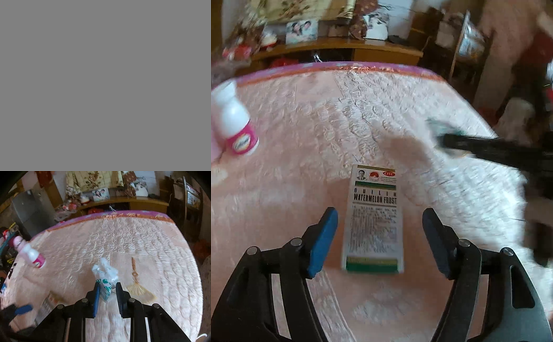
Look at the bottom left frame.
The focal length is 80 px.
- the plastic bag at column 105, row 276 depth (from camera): 12.3 cm
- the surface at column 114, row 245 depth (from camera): 21.4 cm
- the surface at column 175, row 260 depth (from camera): 14.4 cm
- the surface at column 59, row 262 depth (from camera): 22.9 cm
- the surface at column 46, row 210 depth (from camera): 122.2 cm
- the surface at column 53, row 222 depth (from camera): 153.8 cm
